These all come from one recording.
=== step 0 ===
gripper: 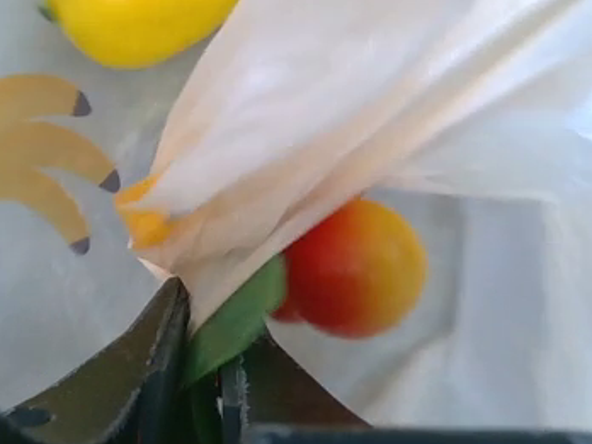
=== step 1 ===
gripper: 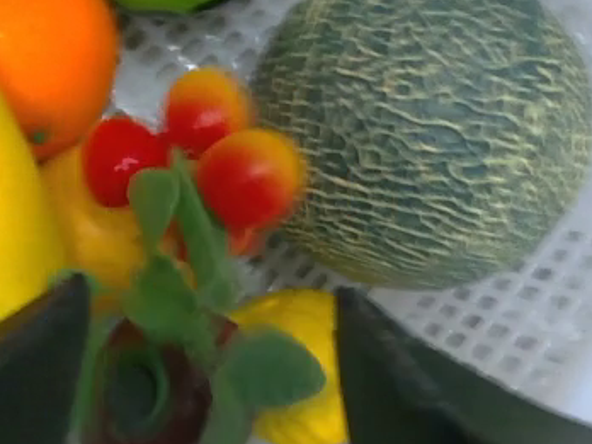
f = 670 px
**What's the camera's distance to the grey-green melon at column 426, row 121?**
around 189 millimetres

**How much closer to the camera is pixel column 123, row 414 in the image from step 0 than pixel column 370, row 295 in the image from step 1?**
235 millimetres

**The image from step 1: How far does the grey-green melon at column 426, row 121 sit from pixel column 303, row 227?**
around 52 millimetres

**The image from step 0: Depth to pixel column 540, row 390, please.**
around 183 millimetres

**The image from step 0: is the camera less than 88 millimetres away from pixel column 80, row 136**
nope

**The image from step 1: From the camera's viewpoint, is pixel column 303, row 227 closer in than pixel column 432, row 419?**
nope

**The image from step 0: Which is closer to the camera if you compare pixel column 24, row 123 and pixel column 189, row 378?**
pixel column 189, row 378

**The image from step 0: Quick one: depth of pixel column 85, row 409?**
around 77 millimetres

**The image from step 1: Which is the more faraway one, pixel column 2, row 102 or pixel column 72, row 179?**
pixel column 72, row 179

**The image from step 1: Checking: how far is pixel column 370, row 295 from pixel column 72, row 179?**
around 151 millimetres

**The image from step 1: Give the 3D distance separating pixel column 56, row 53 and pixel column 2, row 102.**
around 29 millimetres

